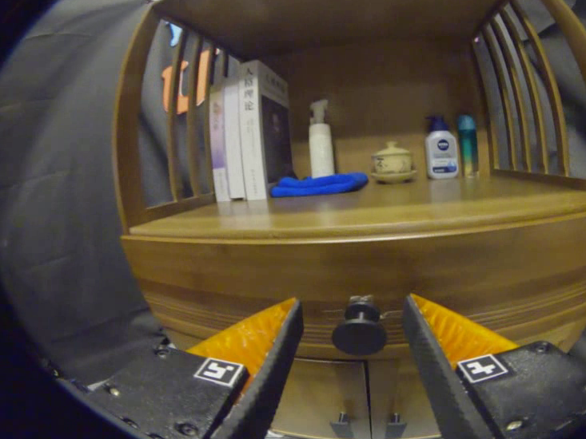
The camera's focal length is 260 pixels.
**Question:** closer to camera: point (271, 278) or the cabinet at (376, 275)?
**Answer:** The cabinet at (376, 275).

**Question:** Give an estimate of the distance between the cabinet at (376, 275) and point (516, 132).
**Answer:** Roughly 39.4 centimeters.

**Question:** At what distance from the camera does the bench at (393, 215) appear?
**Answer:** Roughly 19.4 centimeters.

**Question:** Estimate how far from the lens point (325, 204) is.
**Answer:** Roughly 28.9 centimeters.

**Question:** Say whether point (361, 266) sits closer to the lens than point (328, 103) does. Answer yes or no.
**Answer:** Yes.

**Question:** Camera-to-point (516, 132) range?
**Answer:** Roughly 28.8 centimeters.

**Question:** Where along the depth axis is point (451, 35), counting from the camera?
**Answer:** Roughly 32.5 centimeters.

